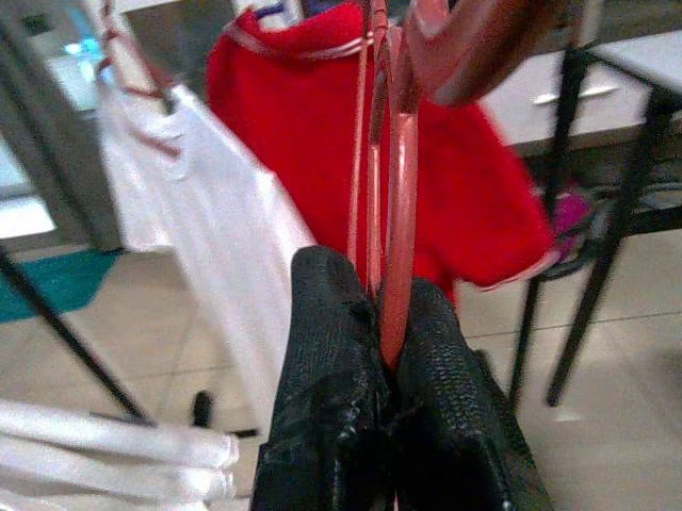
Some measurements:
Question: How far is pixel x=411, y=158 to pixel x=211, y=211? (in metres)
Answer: Just about 0.430 metres.

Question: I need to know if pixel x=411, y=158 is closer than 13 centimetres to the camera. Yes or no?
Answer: Yes.

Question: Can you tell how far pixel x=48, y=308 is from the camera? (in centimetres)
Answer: Around 59.3 centimetres.

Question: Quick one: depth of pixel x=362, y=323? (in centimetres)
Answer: 6.8 centimetres from the camera.

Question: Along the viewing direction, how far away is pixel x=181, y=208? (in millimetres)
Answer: Close to 527 millimetres.

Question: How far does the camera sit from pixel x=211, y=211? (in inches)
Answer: The camera is 18.5 inches from pixel x=211, y=211.

